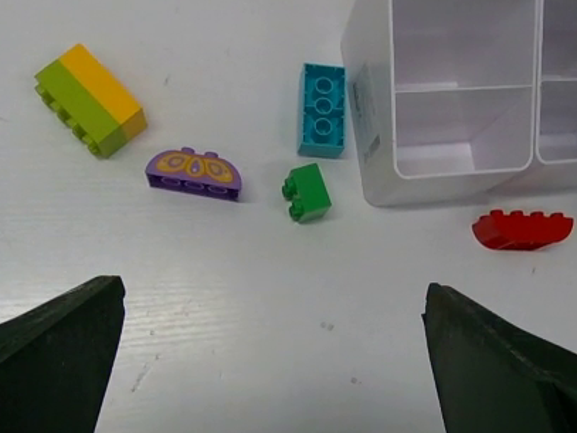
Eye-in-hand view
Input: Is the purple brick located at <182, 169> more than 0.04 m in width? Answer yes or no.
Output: No
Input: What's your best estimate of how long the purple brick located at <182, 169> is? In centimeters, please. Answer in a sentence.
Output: The overall length of the purple brick located at <182, 169> works out to 6.0 cm.
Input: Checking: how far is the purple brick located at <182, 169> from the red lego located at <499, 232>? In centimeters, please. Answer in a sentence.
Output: The direct distance between the purple brick located at <182, 169> and the red lego located at <499, 232> works out to 22.1 cm.
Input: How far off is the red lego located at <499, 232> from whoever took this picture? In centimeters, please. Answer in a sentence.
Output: The red lego located at <499, 232> lies at roughly 38.7 cm from the camera.
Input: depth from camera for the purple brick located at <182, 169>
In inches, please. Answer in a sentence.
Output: The purple brick located at <182, 169> is at a depth of 14.3 in.
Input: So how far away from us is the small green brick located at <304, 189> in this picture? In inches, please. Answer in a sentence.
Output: The distance from the camera to the small green brick located at <304, 189> is 14.7 in.
